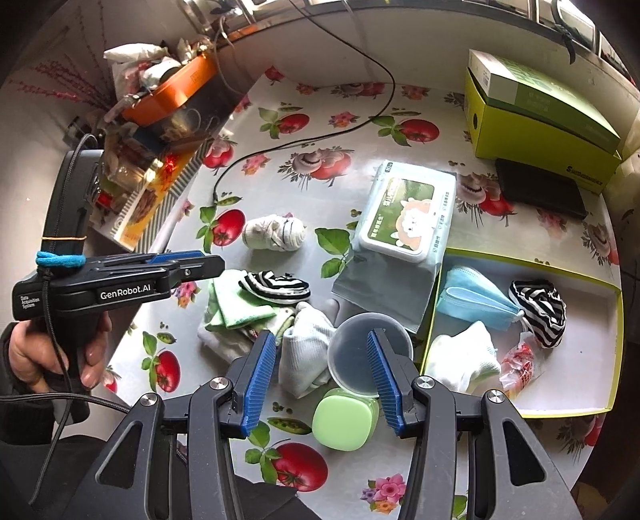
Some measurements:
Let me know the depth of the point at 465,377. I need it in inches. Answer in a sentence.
The depth of the point at 465,377 is 6.3 in.
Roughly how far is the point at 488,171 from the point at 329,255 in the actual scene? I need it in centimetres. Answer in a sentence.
The point at 329,255 lies at a distance from the point at 488,171 of about 26.6 cm.
